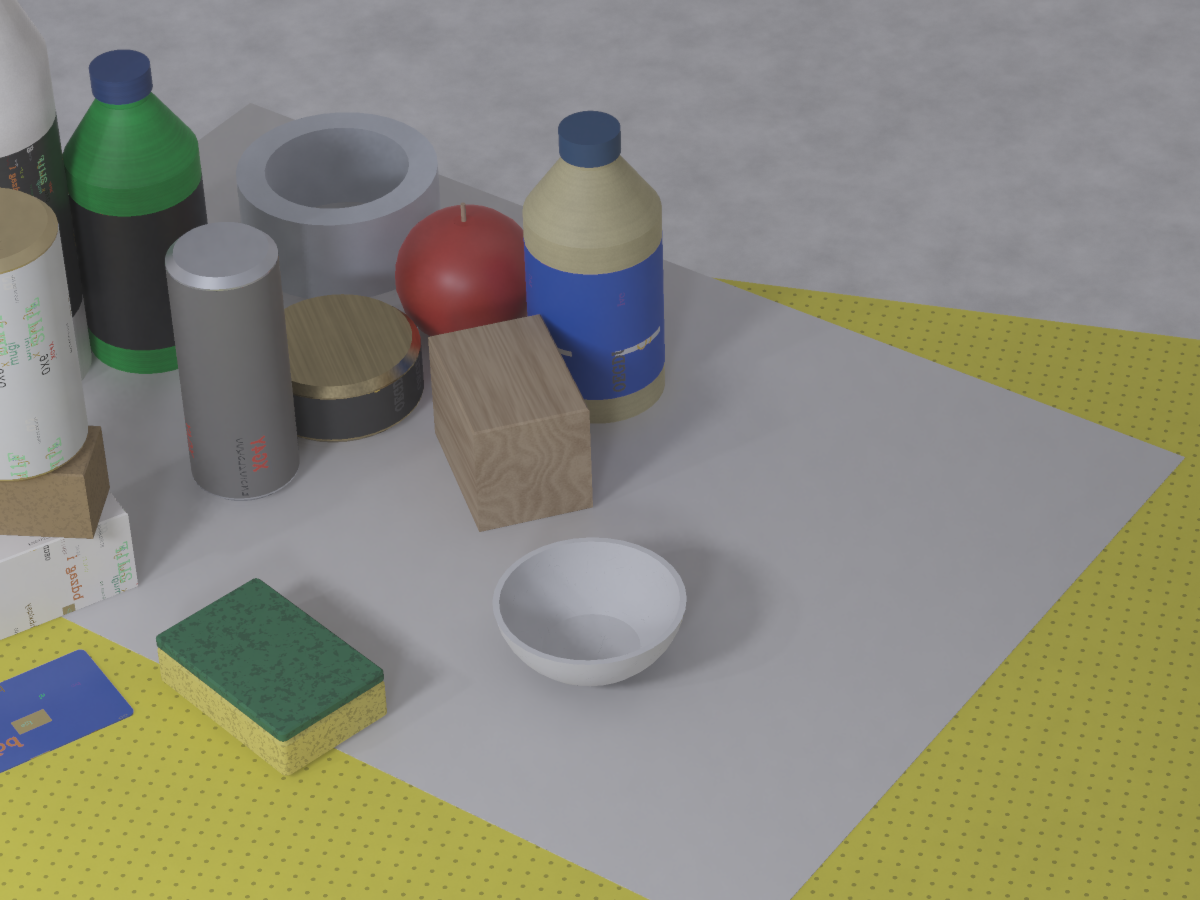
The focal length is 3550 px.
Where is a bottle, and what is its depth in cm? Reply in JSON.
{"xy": [599, 268], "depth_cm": 170.8}
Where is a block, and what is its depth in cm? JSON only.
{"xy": [511, 422], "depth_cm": 167.1}
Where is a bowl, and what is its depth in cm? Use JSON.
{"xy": [589, 609], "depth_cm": 164.9}
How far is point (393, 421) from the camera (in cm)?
176.2
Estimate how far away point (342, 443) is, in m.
1.761
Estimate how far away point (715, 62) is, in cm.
373.8
